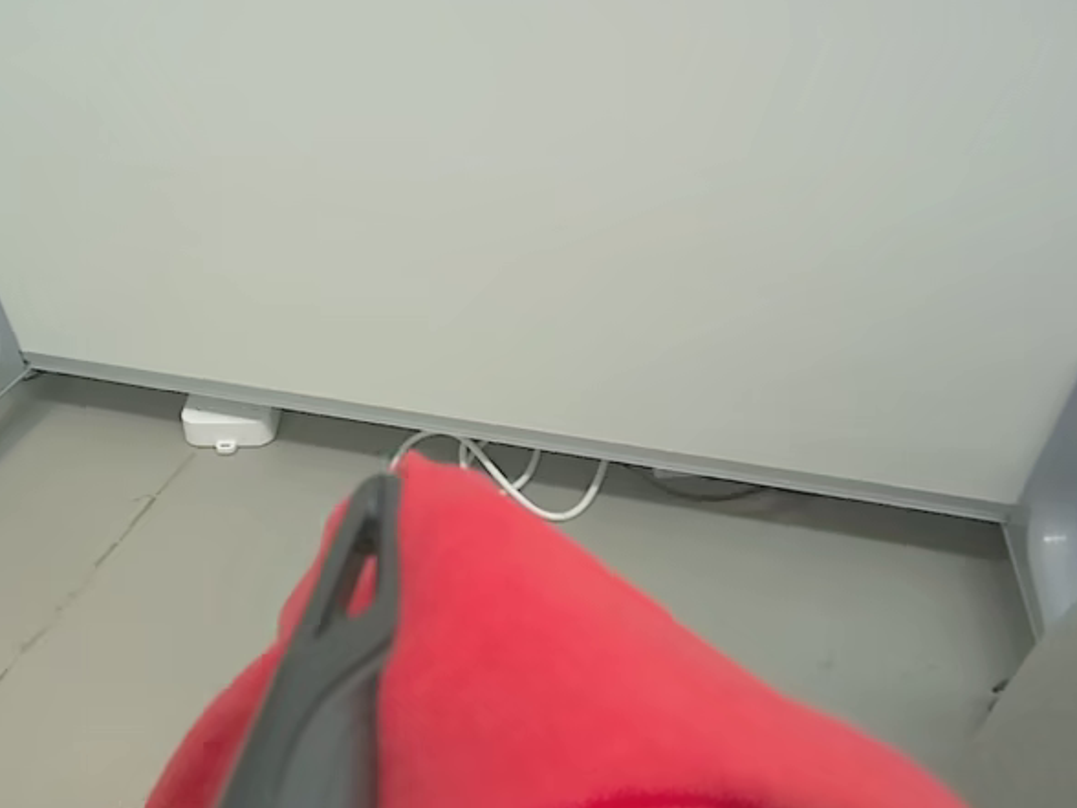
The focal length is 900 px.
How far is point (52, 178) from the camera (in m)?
0.758
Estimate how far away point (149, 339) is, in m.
0.849
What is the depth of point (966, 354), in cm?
61.4
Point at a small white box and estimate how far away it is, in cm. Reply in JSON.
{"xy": [229, 424], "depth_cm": 89.0}
